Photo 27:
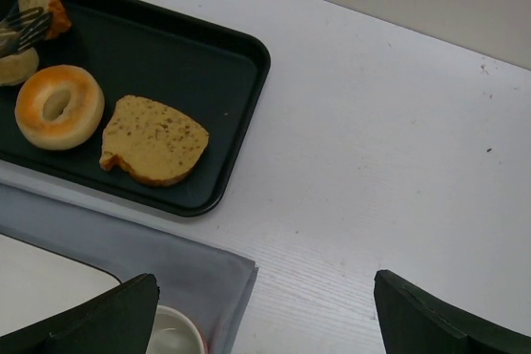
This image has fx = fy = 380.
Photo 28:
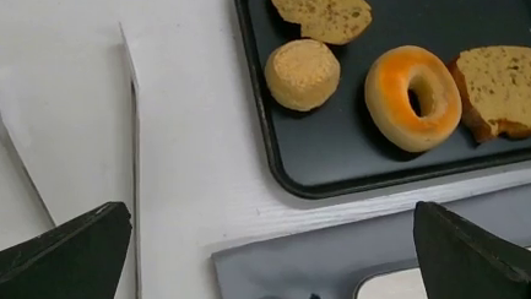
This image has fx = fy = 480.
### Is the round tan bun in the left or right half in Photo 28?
Right.

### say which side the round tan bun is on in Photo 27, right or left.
Left.

